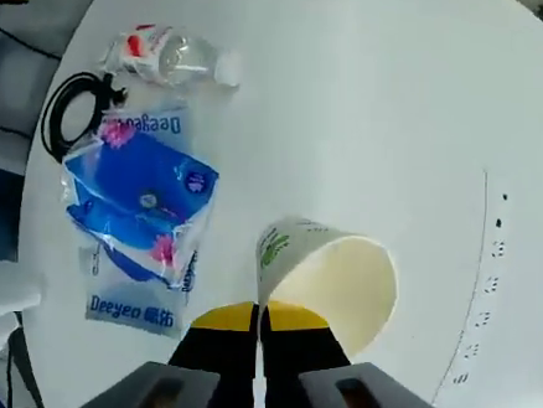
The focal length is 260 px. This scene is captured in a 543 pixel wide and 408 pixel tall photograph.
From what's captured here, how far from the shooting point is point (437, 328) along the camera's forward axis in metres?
0.212

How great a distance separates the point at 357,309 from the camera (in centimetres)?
11.1

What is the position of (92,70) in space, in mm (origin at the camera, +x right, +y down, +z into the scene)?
(-224, -166, 240)

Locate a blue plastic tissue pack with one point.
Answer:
(139,220)

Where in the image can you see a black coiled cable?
(76,109)

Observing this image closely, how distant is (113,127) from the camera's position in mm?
205

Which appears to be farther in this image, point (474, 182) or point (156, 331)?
point (474, 182)

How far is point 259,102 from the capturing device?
0.231m

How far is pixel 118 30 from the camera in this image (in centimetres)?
24.4

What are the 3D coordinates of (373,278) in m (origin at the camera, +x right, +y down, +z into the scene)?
(0.047, 0.034, 0.110)

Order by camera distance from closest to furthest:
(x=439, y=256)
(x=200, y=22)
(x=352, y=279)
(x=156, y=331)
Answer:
1. (x=352, y=279)
2. (x=156, y=331)
3. (x=439, y=256)
4. (x=200, y=22)

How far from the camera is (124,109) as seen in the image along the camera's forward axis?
234 millimetres

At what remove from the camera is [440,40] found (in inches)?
9.23

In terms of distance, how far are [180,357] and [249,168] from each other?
178 mm

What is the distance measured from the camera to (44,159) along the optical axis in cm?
23.3

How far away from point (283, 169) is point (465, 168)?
199 mm

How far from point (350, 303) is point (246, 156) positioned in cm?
15.8

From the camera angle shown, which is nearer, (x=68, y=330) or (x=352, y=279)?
(x=352, y=279)

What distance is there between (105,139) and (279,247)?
7.46 inches
